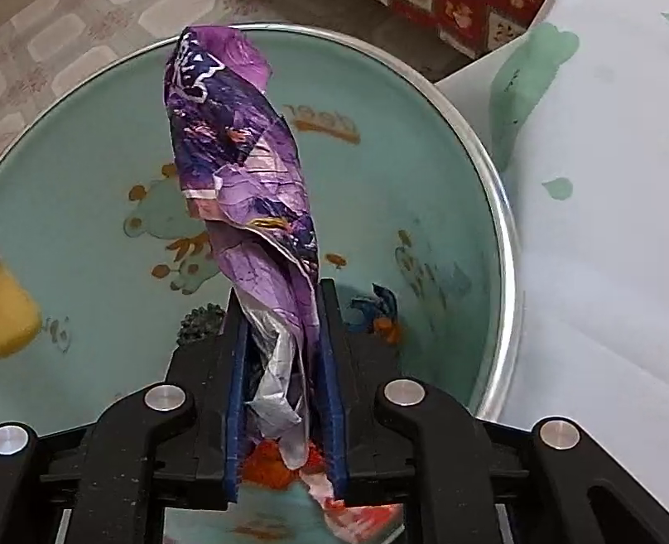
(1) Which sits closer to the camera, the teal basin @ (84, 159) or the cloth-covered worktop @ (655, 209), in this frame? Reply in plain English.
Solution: Of the two, the teal basin @ (84, 159) and the cloth-covered worktop @ (655, 209), the one nearest the camera is the cloth-covered worktop.
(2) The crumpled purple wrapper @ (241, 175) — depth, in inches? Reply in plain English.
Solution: Relative to the camera, the crumpled purple wrapper @ (241, 175) sits at a depth of 4.5 in.
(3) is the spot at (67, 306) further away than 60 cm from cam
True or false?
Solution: false
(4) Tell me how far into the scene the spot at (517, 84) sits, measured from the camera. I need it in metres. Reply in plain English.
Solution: The spot at (517, 84) has a depth from the camera of 0.164 m.
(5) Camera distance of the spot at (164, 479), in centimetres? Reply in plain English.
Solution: In this image, the depth of the spot at (164, 479) is roughly 6.6 cm.
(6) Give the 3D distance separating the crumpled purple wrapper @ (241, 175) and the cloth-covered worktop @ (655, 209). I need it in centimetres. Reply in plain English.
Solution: Measured in 3D, the distance from the crumpled purple wrapper @ (241, 175) to the cloth-covered worktop @ (655, 209) is 11.4 cm.
